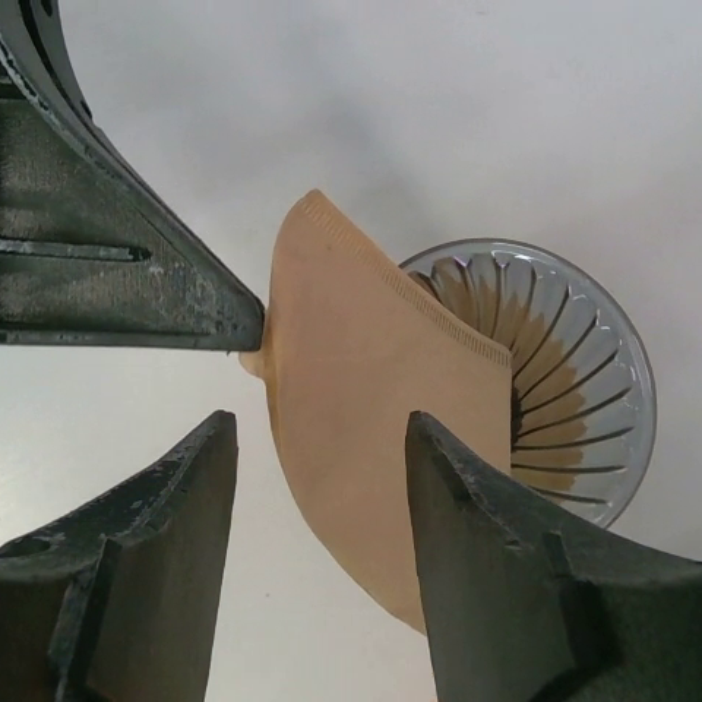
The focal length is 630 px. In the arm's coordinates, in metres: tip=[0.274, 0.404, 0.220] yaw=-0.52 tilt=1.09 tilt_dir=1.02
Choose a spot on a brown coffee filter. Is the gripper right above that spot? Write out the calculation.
Brown coffee filter: at (372, 357)
Going straight down, the gripper lands at: (313, 434)
Gap right in the image ≈ 0.018 m
Gap up in the image ≈ 0.024 m
Image right, in the arm's axes = (cos(yaw), sin(yaw)) = (cos(-0.52), sin(-0.52)) = (0.868, -0.497)
Image up, in the arm's axes = (-sin(yaw), cos(yaw)) = (0.497, 0.868)
Move = gap right · image right + gap up · image up = 0.018 · (0.868, -0.497) + 0.024 · (0.497, 0.868) = (0.028, 0.012) m
Goal = tip + move = (0.274, 0.404) + (0.028, 0.012) = (0.302, 0.416) m
Length of the move = √(0.028² + 0.012²) = 0.030 m
Lined up (within 0.02 m)? 0.030 ≥ 0.02, so no
